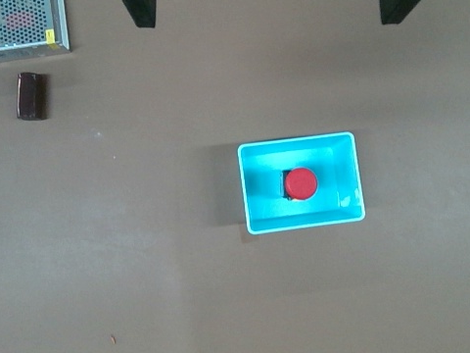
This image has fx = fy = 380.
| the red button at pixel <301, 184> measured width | 1.6 in. |
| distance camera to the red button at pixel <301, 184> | 17.7 in. |
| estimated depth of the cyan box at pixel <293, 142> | 18.9 in. |
